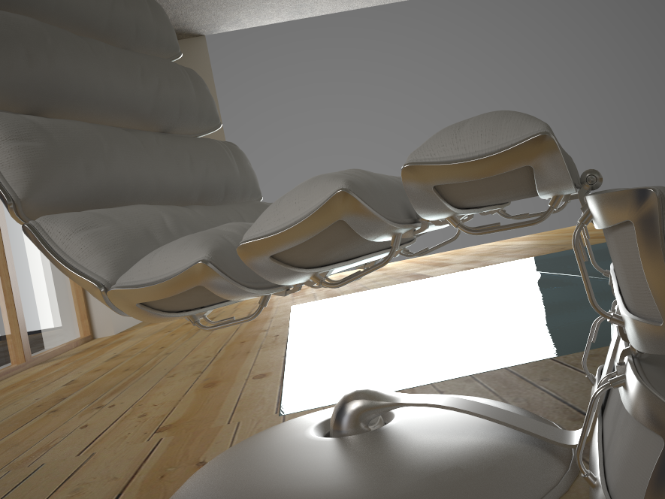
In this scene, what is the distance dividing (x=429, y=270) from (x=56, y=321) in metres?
2.26

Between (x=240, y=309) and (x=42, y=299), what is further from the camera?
(x=240, y=309)

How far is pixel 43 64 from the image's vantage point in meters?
0.81

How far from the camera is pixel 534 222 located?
0.60 metres

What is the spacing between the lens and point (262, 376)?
5.67 feet

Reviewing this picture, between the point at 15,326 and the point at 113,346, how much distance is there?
1.53ft

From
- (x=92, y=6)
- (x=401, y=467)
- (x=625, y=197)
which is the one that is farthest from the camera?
(x=92, y=6)

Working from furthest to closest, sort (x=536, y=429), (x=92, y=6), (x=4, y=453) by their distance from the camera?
1. (x=4, y=453)
2. (x=92, y=6)
3. (x=536, y=429)

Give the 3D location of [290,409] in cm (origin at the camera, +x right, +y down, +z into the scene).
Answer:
(-8, 31, 131)

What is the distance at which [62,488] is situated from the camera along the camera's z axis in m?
1.08

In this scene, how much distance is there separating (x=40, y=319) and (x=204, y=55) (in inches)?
141

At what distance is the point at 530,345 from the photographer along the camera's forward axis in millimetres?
1449

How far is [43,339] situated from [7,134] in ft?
9.81

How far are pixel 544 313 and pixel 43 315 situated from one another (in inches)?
105

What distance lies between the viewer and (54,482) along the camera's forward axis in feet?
3.70

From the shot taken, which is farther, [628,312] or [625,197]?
[628,312]

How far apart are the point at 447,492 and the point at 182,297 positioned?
33cm

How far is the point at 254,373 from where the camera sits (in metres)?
1.78

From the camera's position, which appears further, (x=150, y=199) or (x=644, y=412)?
(x=150, y=199)

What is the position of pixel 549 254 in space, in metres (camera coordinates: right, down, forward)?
(1.21, 0.03, 3.71)

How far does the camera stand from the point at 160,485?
100 centimetres

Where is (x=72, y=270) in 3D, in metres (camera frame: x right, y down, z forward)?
(-0.26, 0.02, 0.67)

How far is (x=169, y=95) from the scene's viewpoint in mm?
1058
